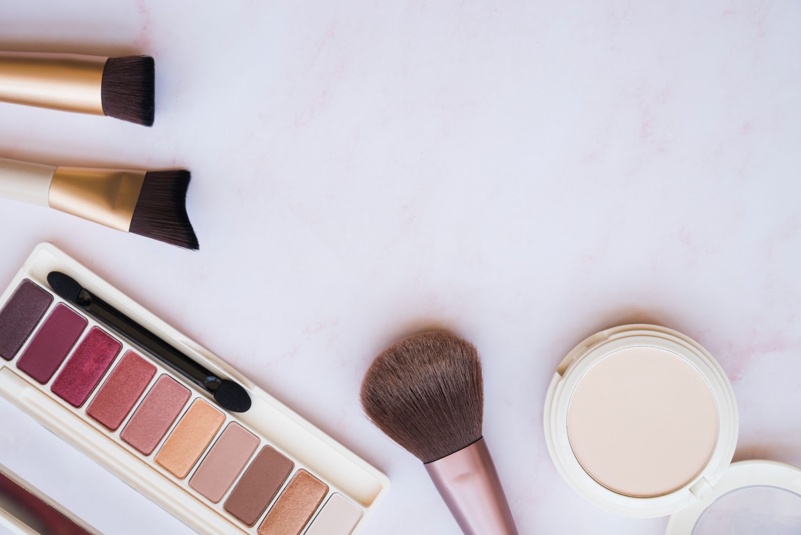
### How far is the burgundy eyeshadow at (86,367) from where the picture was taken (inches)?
9.1 inches.

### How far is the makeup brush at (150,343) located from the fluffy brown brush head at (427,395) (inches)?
3.9 inches.

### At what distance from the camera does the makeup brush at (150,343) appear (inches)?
9.1 inches.

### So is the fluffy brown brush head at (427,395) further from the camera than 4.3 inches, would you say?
Yes.

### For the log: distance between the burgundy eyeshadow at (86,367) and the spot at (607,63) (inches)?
8.4 inches.

